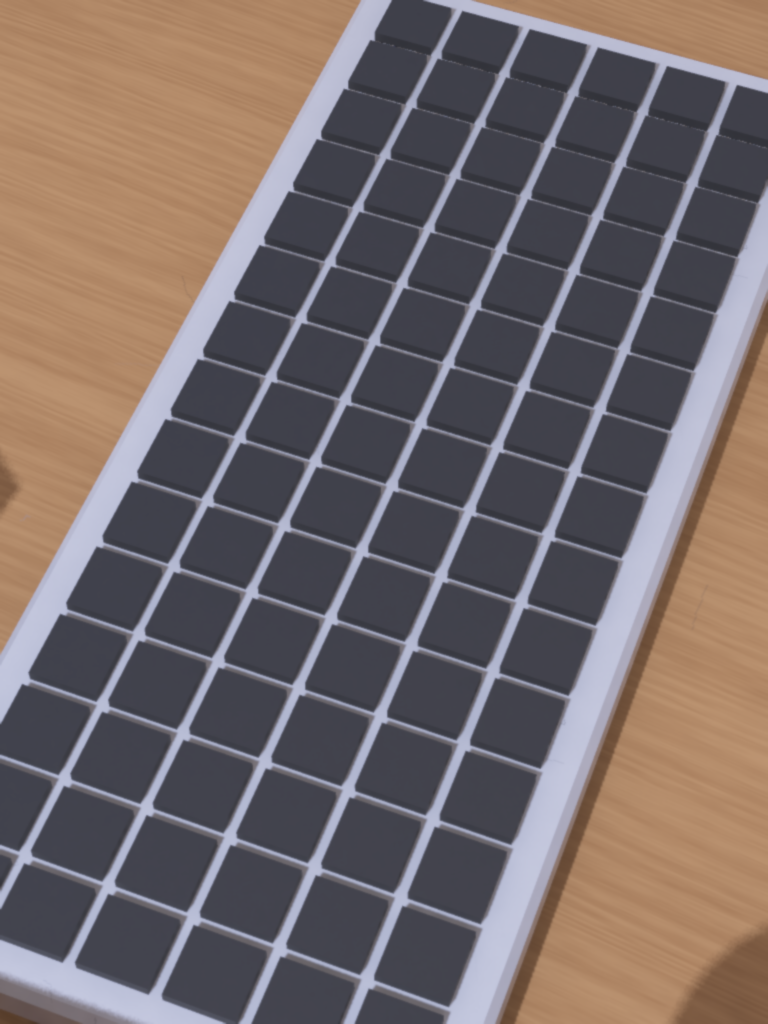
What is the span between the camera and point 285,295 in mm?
549

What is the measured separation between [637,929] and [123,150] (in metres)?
0.25

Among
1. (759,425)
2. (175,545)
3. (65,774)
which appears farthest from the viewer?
(759,425)

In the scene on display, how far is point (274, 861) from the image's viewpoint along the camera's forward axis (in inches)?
18.34

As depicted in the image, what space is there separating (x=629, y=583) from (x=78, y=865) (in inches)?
5.41

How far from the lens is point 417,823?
1.544 feet

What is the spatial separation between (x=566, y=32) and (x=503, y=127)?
4.0 cm

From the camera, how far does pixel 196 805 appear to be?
1.551ft

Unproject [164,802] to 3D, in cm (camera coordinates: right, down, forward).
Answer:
(-4.6, 6.1, 47.3)

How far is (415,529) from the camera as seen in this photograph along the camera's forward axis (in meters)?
0.51

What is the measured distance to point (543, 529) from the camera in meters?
0.52

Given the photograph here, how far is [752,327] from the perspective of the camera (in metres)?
0.55

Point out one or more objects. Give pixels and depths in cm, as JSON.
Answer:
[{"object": "keyboard", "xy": [382, 537], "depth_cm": 51.0}]

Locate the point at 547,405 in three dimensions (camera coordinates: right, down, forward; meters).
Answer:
(0.038, -0.025, 0.531)

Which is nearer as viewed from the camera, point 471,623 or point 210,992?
point 210,992

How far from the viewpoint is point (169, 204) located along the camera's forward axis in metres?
0.59

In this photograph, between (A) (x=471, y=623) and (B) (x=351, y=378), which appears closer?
(A) (x=471, y=623)

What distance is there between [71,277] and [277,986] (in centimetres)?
20.6
